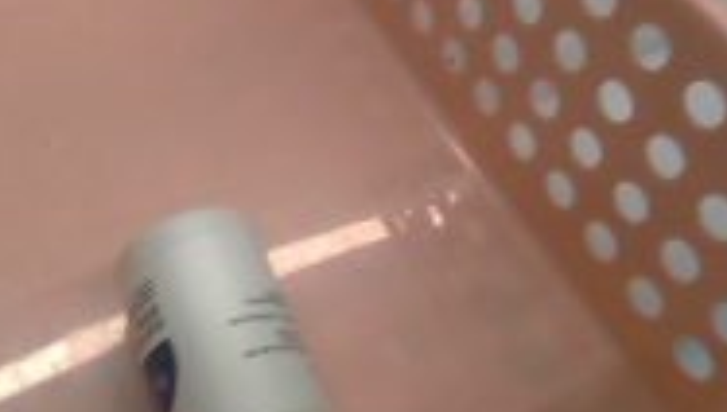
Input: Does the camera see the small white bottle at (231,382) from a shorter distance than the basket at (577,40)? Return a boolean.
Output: True
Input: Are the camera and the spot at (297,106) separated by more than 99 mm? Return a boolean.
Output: True
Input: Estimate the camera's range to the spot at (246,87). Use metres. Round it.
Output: 0.22 m.
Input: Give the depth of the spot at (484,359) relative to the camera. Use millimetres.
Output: 194 mm.
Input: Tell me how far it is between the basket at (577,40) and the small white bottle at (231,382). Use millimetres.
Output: 96 mm.
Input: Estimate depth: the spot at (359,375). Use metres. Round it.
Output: 0.19 m.
